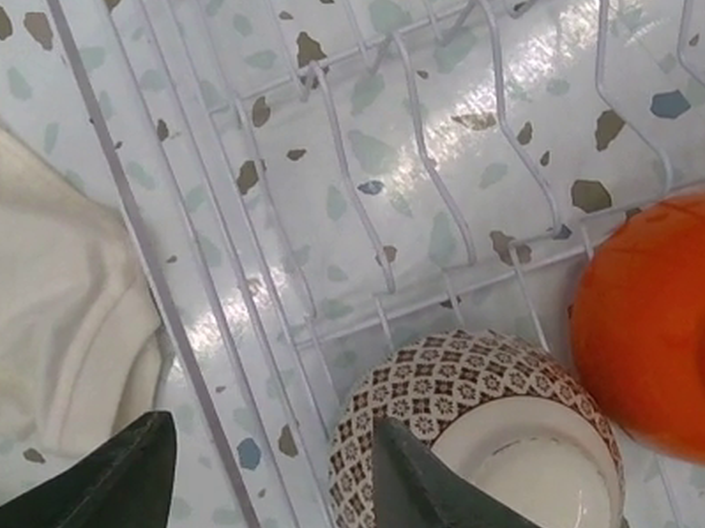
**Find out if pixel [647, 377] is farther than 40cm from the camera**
no

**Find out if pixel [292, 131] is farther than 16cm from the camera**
yes

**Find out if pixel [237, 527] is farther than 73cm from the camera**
no

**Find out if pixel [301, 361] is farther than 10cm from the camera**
yes

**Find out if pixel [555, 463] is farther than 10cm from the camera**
yes

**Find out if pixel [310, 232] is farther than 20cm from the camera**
yes

